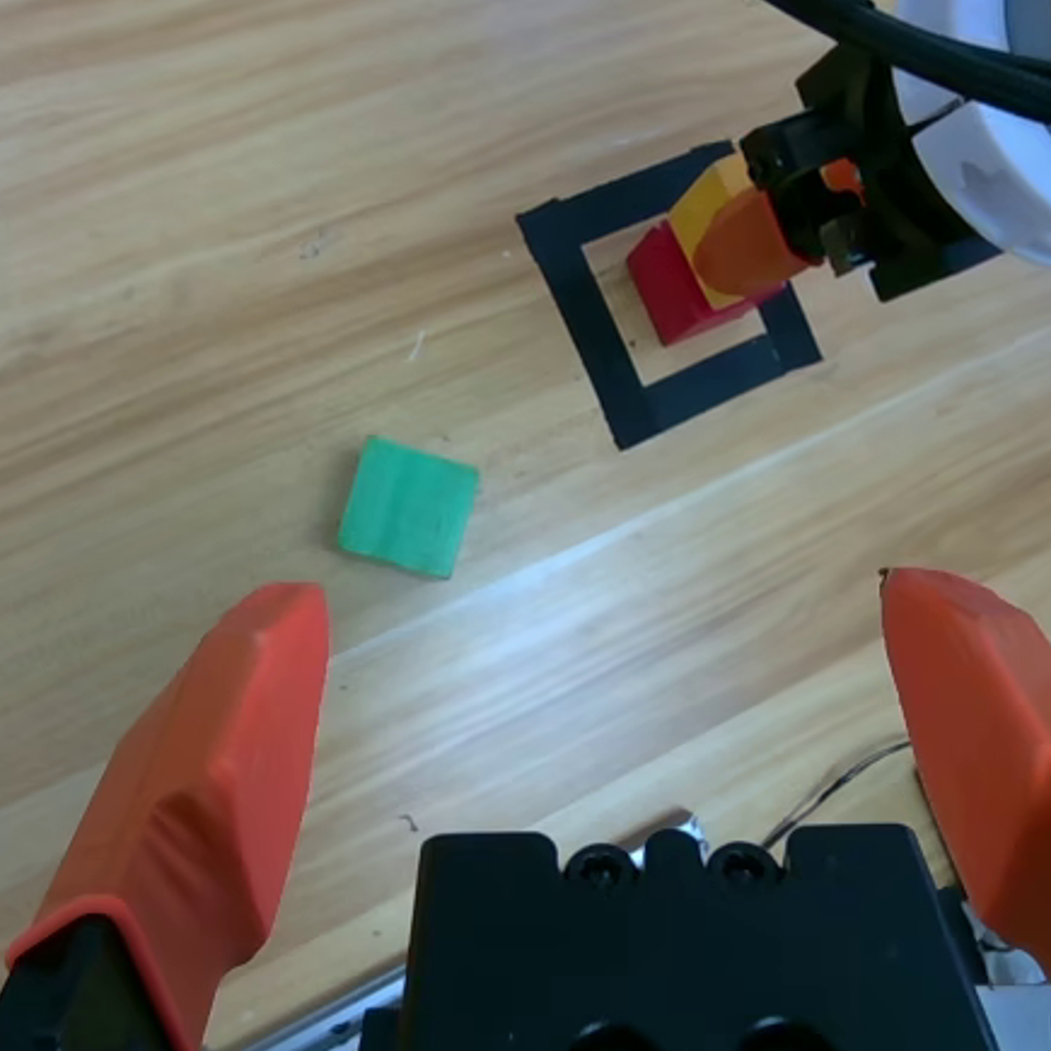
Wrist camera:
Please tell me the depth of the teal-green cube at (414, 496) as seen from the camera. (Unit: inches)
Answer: 12.8 inches
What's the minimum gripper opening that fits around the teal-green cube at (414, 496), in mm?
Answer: 40 millimeters
